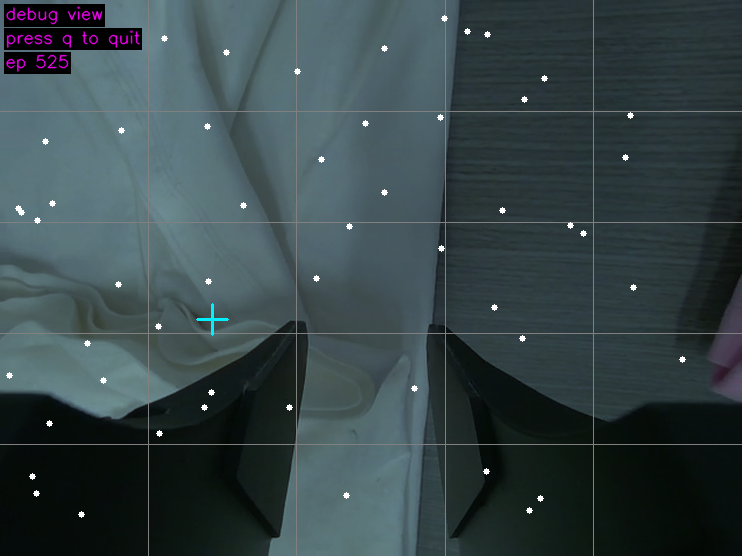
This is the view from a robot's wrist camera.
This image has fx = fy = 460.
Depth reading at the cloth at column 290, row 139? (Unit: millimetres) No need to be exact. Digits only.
204
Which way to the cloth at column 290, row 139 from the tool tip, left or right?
left
